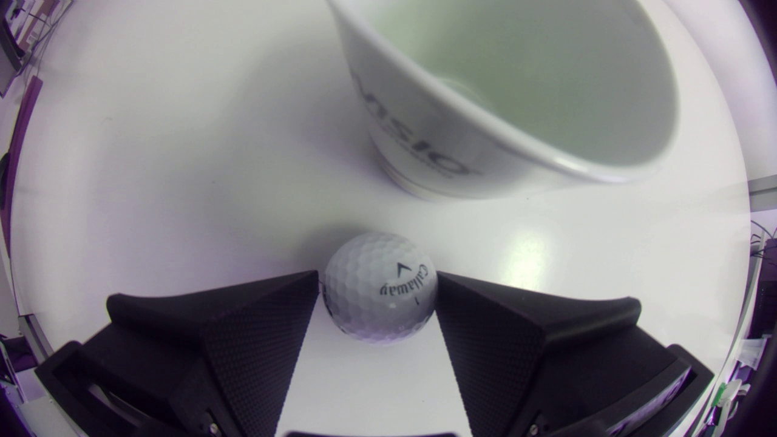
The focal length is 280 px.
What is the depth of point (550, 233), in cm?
12.6
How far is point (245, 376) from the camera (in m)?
0.060
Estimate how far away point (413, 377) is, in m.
0.119
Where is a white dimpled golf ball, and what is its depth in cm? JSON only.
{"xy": [379, 274], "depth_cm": 9.8}
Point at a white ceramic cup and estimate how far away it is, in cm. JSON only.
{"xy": [516, 90], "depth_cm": 10.0}
